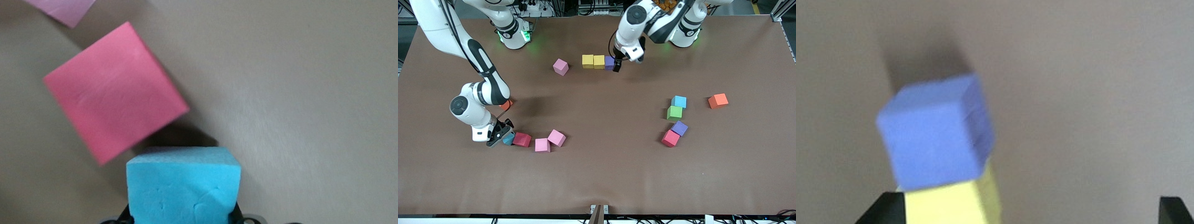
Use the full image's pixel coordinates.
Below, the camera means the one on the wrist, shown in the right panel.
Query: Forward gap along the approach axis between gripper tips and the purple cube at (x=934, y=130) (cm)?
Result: ~12.7 centimeters
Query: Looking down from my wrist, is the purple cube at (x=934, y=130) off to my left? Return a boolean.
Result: true
